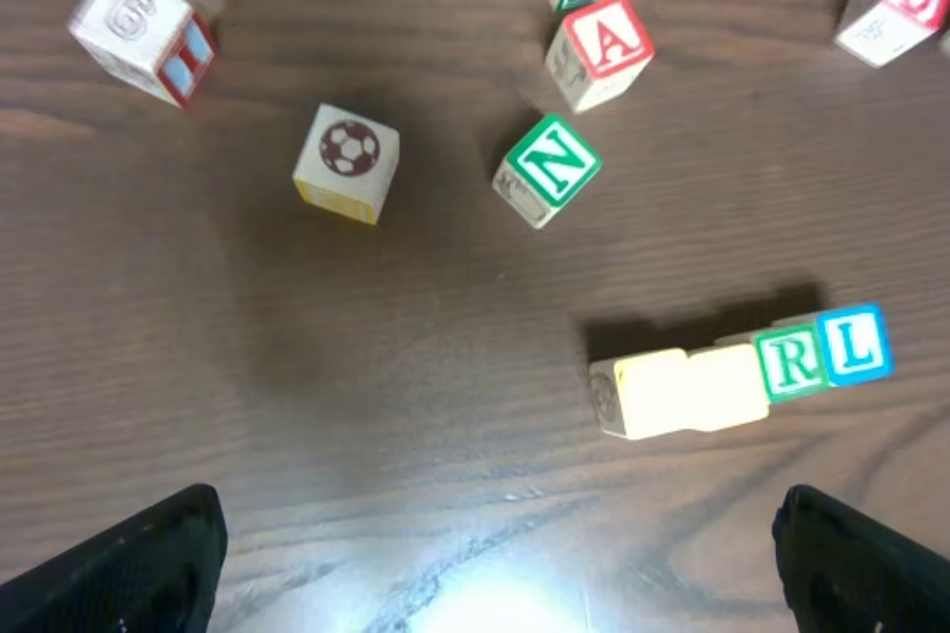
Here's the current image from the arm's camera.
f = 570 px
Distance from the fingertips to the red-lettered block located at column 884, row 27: 30.3 centimetres.
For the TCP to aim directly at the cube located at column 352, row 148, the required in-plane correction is 5.1 centimetres to the left and 3.6 centimetres up.
